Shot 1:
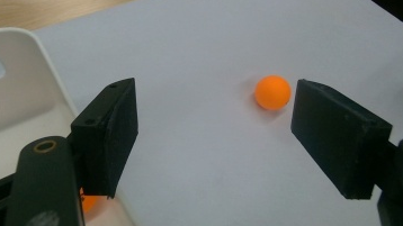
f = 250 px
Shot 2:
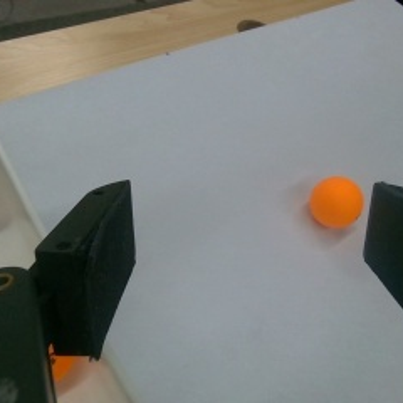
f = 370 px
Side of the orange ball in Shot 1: right.
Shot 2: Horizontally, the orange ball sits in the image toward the right.
